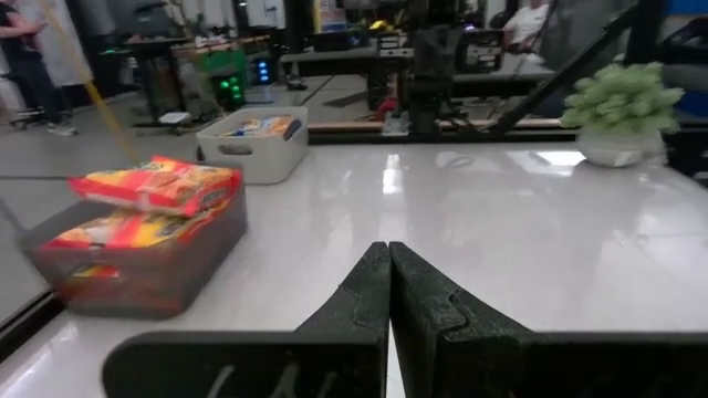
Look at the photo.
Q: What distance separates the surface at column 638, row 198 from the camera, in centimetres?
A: 46.0 cm
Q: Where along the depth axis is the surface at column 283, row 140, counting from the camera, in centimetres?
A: 56.4 cm
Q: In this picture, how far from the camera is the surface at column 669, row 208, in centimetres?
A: 43.3 cm
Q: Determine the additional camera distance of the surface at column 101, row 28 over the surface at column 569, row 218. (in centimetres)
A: 319.3 cm
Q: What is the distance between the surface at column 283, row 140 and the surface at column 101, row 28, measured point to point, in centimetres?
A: 429.2 cm
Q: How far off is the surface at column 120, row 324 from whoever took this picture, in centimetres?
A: 31.5 cm
